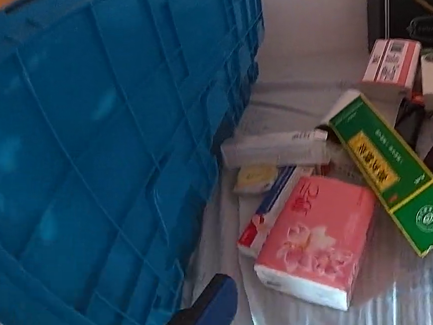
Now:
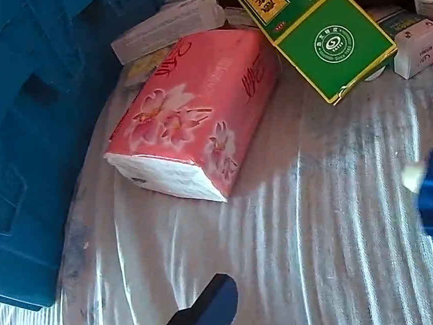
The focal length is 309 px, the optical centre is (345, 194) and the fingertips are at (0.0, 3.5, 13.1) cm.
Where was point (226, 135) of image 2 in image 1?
[356, 271]
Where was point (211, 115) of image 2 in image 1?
[351, 258]
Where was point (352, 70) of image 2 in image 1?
out of view
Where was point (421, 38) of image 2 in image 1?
out of view
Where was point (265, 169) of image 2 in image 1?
[371, 290]
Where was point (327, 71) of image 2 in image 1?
[422, 236]
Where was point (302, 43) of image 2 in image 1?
[408, 216]
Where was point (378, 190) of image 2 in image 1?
out of view
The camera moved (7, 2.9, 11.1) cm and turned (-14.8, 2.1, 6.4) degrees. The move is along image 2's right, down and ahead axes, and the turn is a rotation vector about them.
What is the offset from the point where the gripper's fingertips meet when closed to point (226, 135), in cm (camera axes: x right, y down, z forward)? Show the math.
Same point in image 1: (356, 271)
Lens distortion: too large to triangulate
Estimated depth ≈ 16.2 cm
Right of the camera ≈ -6.7 cm
Down from the camera ≈ -3.3 cm
From the fingertips = (right, down, depth) - fingertips = (-6.7, -3.3, 16.2) - (0.0, 3.5, 13.1) = (-6.7, -6.8, 3.1) cm
Between the fingers? no
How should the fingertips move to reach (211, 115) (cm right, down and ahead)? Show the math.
Same point in image 1: (351, 258)
Lens distortion: too large to triangulate
Estimated depth ≈ 15.3 cm
Right of the camera ≈ -7.3 cm
Down from the camera ≈ -4.3 cm
From the fingertips = (right, down, depth) - fingertips = (-7.3, -4.3, 15.3) - (0.0, 3.5, 13.1) = (-7.3, -7.8, 2.2) cm
Between the fingers? no
